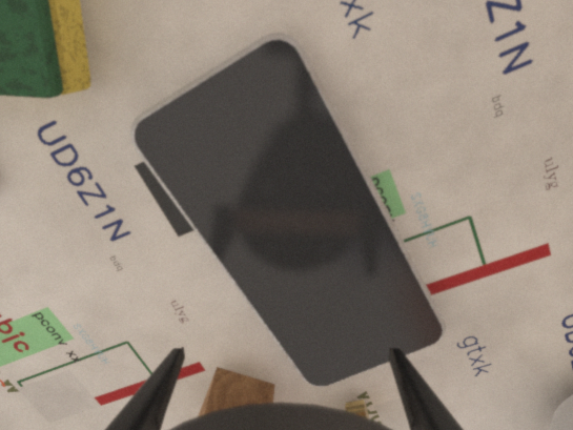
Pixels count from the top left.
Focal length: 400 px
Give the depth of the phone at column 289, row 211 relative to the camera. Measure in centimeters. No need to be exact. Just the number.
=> 15
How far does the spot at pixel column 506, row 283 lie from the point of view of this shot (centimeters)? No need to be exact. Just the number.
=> 17
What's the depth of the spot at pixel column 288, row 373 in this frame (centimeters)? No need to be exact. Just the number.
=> 19
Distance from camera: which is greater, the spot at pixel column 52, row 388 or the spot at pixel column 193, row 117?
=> spot at pixel column 52, row 388
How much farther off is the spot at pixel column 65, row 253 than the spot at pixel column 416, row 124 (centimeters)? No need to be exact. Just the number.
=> 3
